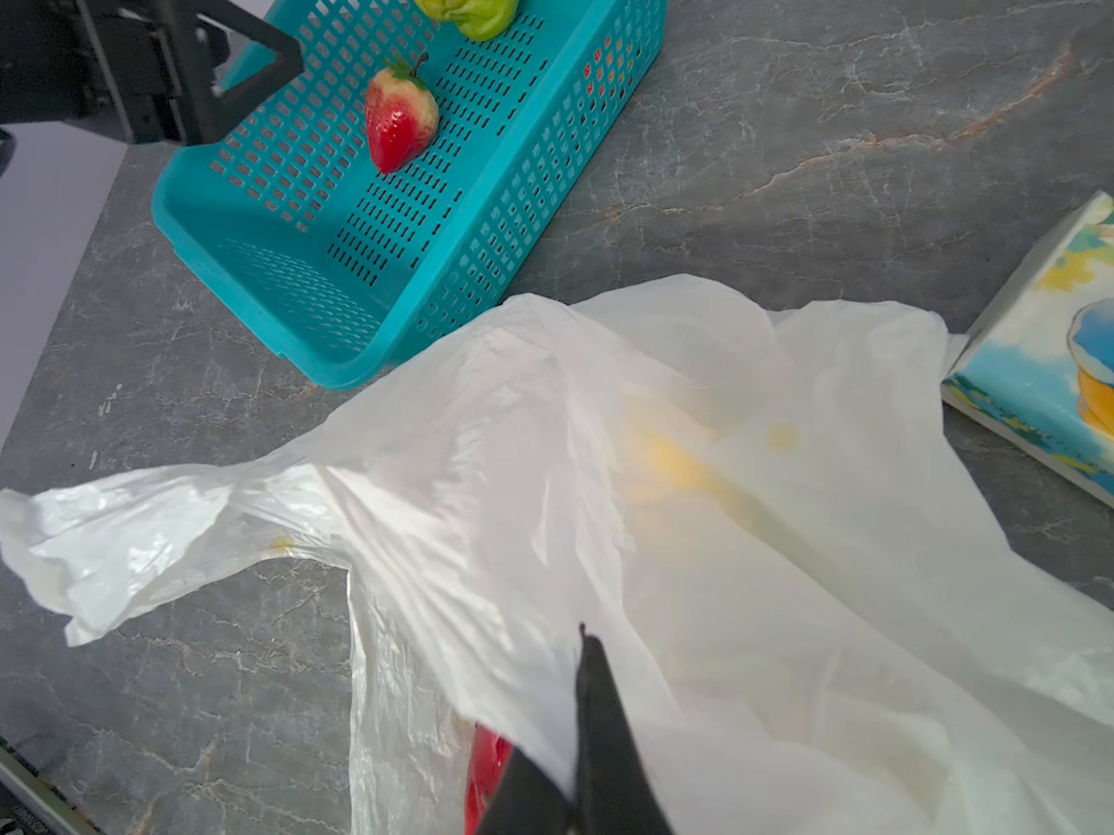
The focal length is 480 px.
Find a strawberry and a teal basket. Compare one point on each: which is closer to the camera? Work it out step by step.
Strawberry: at (403, 110), depth ≈ 37.2 cm
Teal basket: at (351, 259), depth ≈ 41.7 cm
Compare the depths: 37.2 < 41.7
Answer: strawberry
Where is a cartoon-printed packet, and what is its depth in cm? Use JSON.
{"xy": [1102, 363], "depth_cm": 18.4}
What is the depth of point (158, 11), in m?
0.209
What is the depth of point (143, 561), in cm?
13.0
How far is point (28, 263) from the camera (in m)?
0.534
